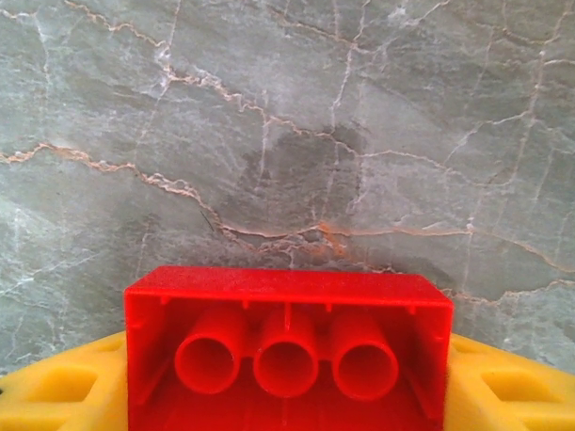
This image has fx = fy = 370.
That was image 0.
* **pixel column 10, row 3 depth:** 9.0 centimetres.
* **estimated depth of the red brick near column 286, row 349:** 7.6 centimetres.
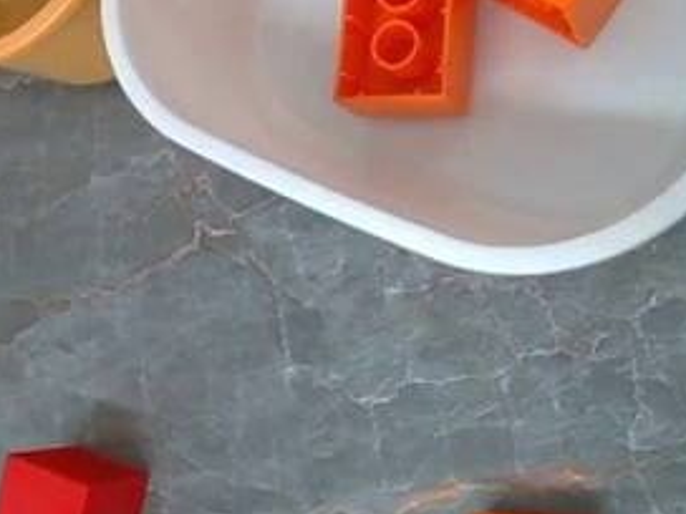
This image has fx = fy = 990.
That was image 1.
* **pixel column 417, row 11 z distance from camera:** 26.2 centimetres.
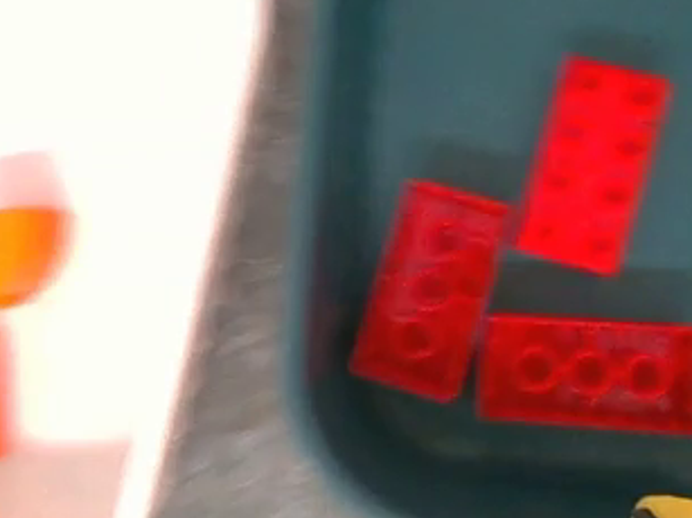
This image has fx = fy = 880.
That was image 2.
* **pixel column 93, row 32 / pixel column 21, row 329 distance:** 11.6 centimetres.
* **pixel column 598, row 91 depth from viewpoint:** 28.0 centimetres.
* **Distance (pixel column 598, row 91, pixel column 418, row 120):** 6.1 centimetres.
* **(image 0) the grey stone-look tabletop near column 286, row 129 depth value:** 9.0 centimetres.
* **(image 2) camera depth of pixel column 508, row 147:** 30.3 centimetres.
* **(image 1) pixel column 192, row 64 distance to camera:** 26.7 centimetres.
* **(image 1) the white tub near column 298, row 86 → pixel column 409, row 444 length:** 10.9 centimetres.
